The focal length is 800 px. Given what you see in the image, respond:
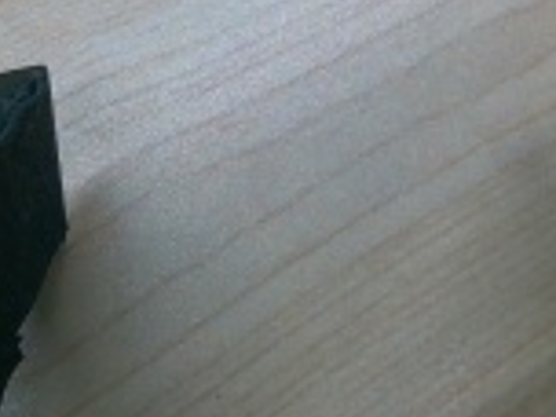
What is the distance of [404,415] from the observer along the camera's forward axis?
0.312 ft

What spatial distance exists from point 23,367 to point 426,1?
74 millimetres

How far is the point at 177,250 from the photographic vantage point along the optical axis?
0.335 feet

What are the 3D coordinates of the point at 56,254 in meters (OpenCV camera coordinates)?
(-0.028, 0.006, 0.102)

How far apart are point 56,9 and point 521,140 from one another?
69mm

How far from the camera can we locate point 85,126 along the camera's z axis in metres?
0.11

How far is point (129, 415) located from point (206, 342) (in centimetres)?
1.2

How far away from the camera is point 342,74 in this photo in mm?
111

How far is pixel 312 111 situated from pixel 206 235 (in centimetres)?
2.3

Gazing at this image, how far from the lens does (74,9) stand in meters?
0.12

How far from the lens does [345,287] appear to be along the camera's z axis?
3.96 inches

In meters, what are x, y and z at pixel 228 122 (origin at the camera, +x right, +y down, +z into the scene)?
(-0.007, -0.012, 0.108)

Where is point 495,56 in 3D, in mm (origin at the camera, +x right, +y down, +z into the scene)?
(31, -22, 112)

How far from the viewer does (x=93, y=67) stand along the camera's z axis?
0.365 feet

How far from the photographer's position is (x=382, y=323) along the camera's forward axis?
0.325 ft

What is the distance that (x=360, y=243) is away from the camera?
102 mm
